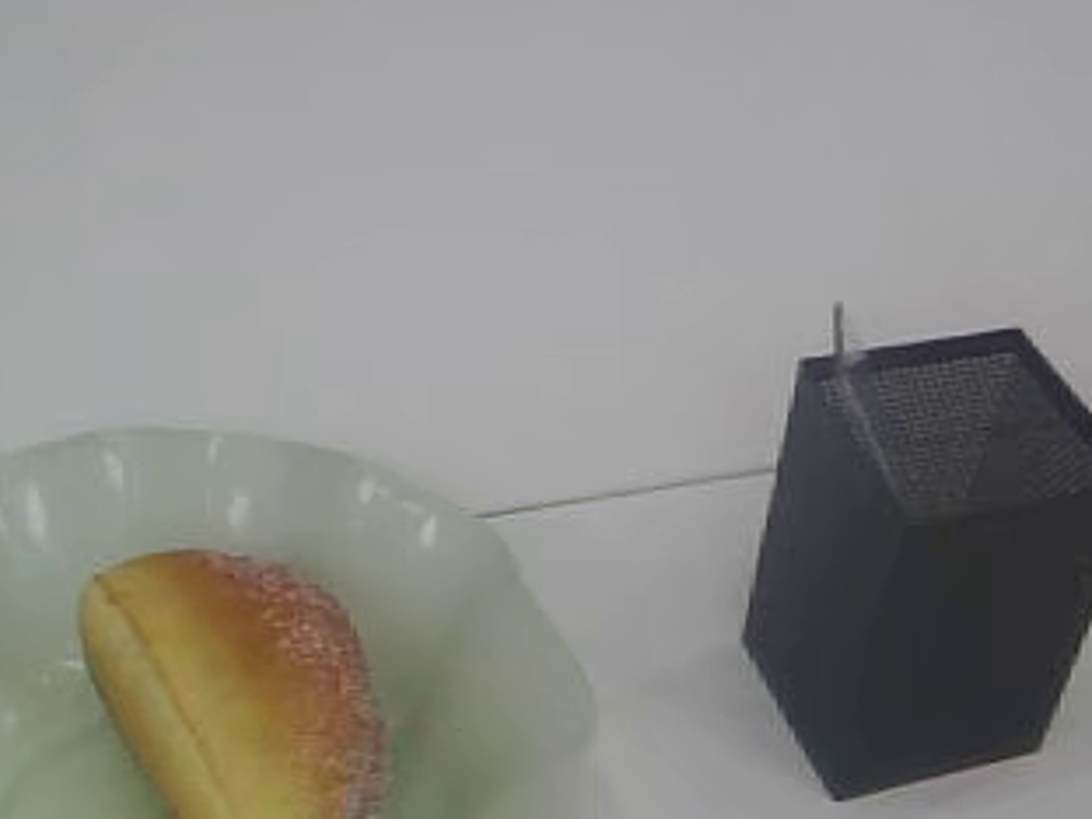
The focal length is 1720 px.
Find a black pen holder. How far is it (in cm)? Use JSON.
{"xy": [953, 505], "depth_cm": 43.3}
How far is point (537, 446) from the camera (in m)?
0.604
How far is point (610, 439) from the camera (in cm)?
61.0
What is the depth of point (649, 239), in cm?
70.6
